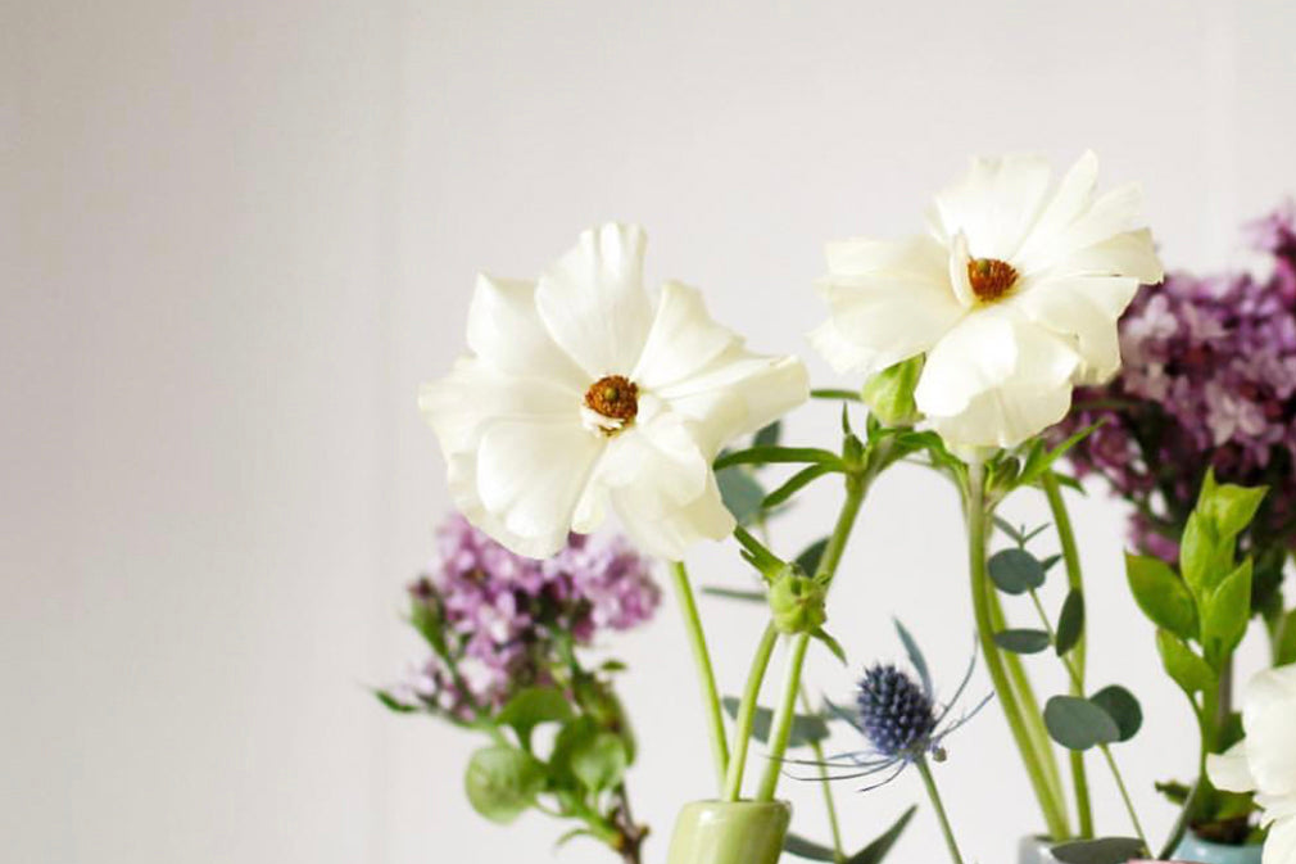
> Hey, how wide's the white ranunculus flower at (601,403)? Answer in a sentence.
The breadth of the white ranunculus flower at (601,403) is about 83 mm.
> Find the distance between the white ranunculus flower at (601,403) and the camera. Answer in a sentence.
Relative to the camera, the white ranunculus flower at (601,403) sits at a depth of 635 mm.
